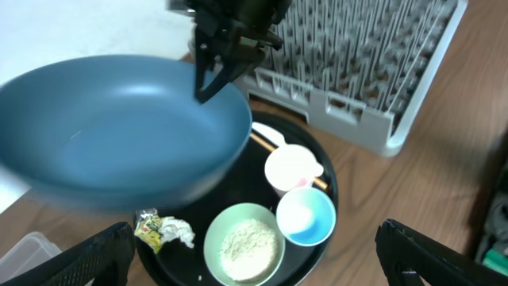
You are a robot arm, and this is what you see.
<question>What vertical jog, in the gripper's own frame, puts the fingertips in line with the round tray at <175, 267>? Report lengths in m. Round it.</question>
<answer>0.29 m down</answer>
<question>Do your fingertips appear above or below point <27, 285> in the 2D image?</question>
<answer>above</answer>
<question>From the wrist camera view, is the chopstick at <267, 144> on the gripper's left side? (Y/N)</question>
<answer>N</answer>
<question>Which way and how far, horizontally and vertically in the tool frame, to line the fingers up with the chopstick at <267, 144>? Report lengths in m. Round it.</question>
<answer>0.02 m right, 0.15 m down</answer>
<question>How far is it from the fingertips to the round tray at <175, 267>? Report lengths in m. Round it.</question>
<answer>~0.38 m</answer>
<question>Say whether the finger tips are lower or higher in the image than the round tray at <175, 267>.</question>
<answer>higher</answer>
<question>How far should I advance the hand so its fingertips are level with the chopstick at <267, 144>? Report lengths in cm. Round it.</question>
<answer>~39 cm</answer>
